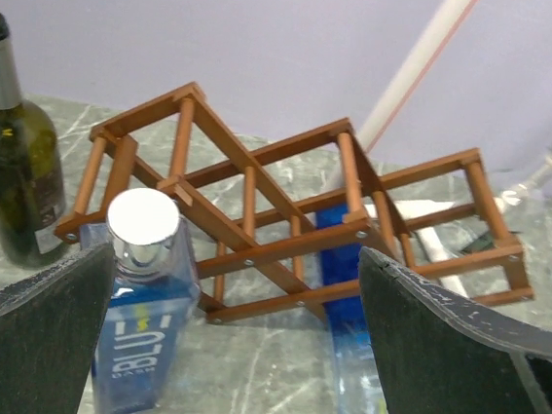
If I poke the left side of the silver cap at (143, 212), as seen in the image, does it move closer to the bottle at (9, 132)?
No.
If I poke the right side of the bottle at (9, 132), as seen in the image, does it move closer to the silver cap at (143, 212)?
No.
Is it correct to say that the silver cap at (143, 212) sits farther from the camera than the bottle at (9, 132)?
No.
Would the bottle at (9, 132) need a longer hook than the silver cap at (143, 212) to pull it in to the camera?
Yes.
